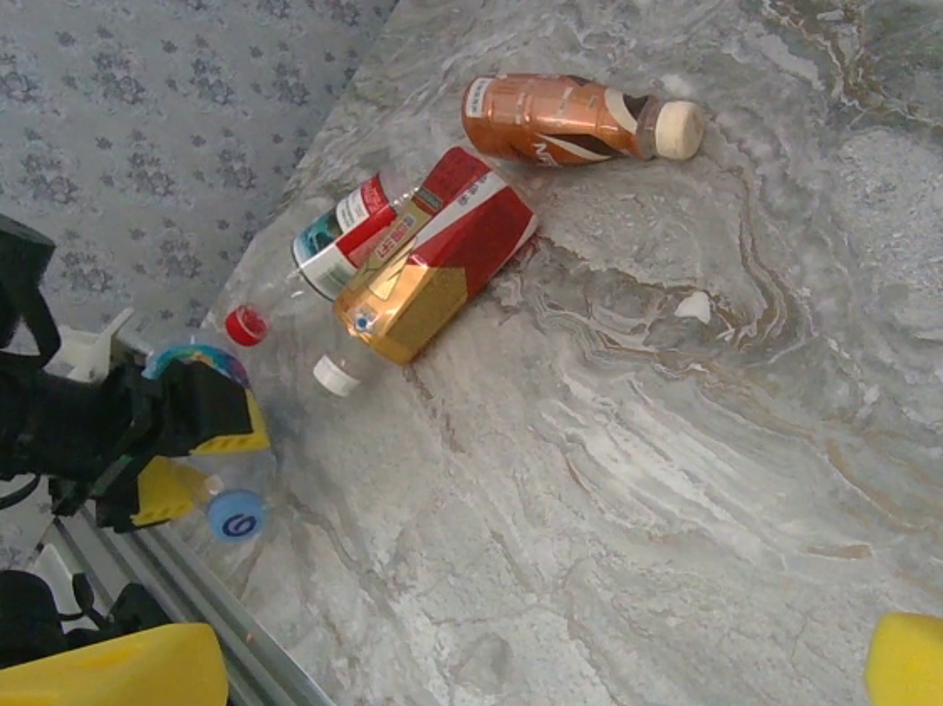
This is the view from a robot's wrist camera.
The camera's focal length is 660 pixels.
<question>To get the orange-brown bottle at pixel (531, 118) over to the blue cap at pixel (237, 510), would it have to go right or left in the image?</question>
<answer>left</answer>
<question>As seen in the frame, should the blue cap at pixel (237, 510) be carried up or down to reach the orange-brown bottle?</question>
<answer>up</answer>
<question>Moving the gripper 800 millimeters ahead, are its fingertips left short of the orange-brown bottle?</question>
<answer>nope</answer>
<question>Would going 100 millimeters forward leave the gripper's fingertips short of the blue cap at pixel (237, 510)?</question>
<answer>yep</answer>
